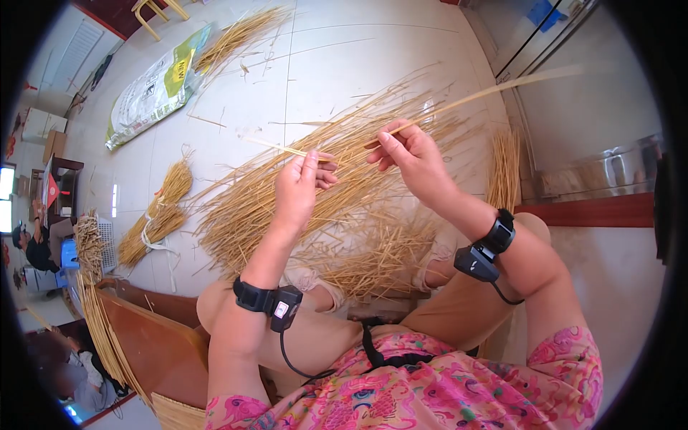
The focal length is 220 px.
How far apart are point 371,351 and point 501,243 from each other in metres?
0.270

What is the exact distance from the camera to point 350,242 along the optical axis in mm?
706

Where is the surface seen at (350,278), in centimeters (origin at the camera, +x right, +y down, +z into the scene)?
(4.5, 22.3, 68.2)

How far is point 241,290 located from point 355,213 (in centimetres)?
49.0

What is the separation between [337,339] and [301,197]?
0.319 meters

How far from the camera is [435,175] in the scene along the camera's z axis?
0.235m

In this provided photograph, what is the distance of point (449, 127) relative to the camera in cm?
67.4

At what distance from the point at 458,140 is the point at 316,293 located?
0.700 metres

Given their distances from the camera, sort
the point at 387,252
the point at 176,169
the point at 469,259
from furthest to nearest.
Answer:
the point at 176,169, the point at 387,252, the point at 469,259

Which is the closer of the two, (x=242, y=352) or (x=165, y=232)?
(x=242, y=352)

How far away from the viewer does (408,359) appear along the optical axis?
0.941 feet

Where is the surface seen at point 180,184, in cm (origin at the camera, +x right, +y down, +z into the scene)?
(-62.5, -9.8, 72.3)

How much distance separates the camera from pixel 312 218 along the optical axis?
0.699 m

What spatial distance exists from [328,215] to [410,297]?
15.14 inches

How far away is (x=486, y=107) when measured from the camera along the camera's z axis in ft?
2.179

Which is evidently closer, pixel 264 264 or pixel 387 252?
pixel 264 264

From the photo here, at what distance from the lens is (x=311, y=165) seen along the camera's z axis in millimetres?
306

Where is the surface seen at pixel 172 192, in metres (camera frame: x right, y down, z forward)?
(-0.673, -0.067, 0.725)

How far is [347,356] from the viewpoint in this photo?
36.2cm

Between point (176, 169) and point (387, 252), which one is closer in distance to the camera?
point (387, 252)

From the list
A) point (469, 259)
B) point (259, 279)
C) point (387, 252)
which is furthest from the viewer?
point (387, 252)

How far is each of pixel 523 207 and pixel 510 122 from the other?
1.120 ft

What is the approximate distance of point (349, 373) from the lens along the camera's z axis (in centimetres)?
31.3
